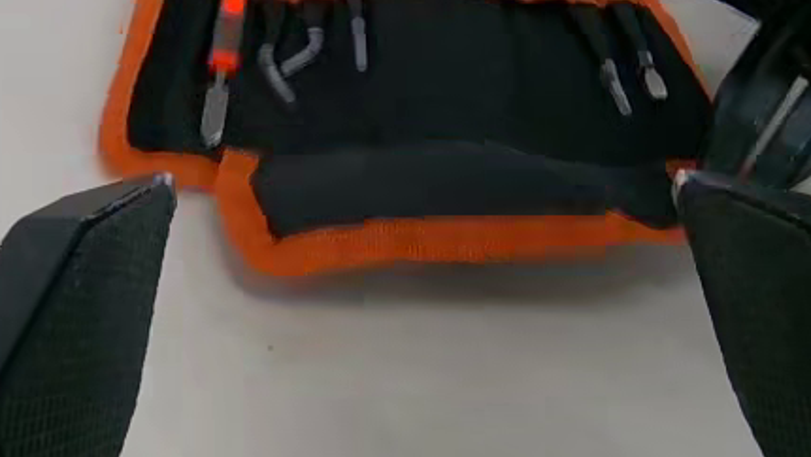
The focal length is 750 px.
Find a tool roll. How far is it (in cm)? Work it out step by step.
Location: (429, 78)
Edges: (118, 71), (704, 89)
Size in pixels = √((704 - 118)² + (89 - 71)²) = 586 px
True size ≈ 19.3 cm
Depth = focal length × true size / size in pixels = 750 × 19.3 / 586 = 24.7 cm
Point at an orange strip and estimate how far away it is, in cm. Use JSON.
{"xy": [463, 238], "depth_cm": 18.1}
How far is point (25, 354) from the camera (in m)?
0.060
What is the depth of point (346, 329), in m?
0.177
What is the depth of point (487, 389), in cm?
16.9
